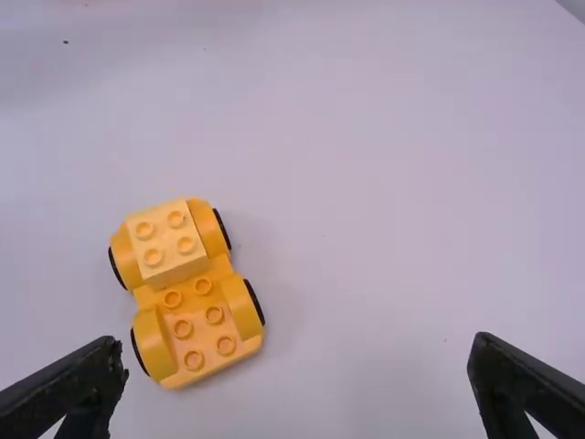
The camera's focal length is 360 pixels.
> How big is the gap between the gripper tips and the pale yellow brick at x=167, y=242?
About 0.105 m straight-line.
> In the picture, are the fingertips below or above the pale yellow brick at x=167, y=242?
The fingertips appear below the pale yellow brick at x=167, y=242 in the picture.
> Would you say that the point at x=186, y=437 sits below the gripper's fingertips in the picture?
Yes.
